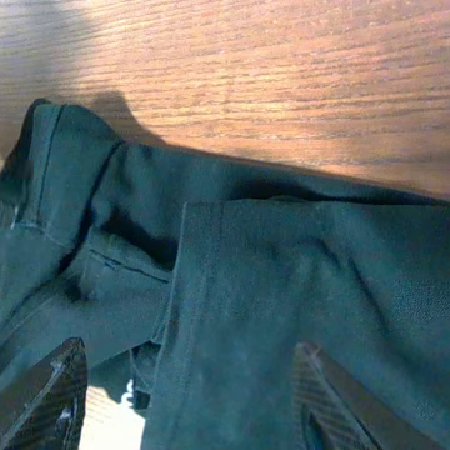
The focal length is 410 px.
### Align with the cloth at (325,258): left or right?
right

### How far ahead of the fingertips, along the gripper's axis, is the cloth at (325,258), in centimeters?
12 cm

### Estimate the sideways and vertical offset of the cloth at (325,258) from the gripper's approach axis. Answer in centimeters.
7 cm to the right and 4 cm down

